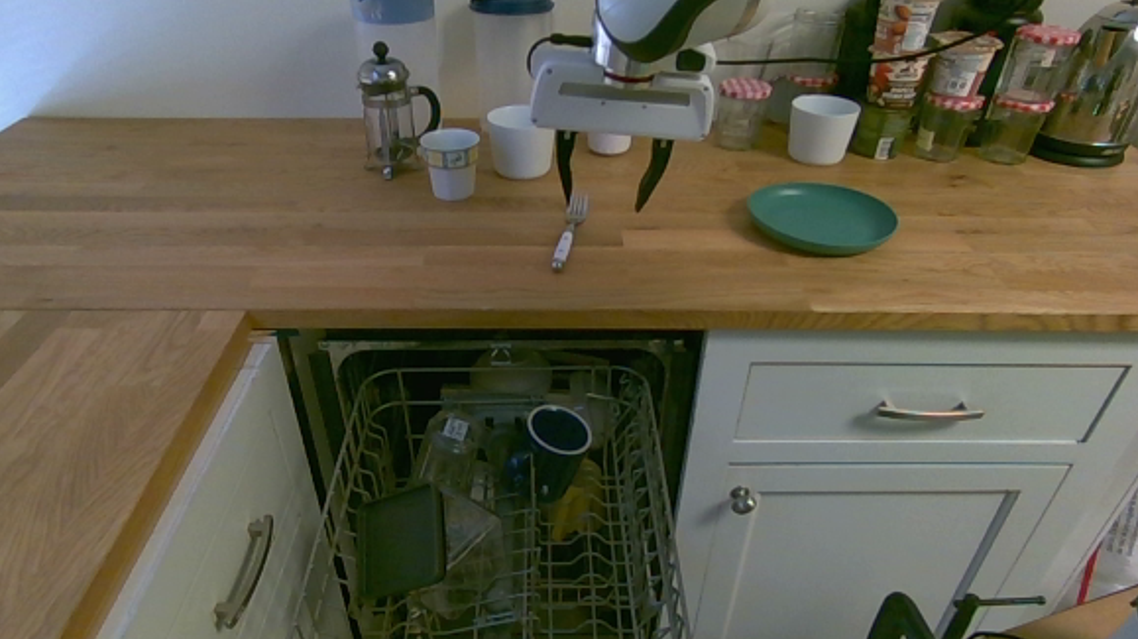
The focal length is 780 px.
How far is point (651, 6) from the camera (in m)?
0.630
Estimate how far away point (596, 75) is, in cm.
82.0
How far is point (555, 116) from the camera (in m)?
0.852
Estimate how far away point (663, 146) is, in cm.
87.9
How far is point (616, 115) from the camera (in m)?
0.848
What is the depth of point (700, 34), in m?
0.672
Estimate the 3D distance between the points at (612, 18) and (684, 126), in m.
0.225
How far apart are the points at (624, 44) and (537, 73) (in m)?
0.179
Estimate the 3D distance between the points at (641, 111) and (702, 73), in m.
0.074
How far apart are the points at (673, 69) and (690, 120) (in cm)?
6.9
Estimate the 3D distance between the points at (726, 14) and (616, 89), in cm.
17.7
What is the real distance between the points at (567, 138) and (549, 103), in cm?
4.8
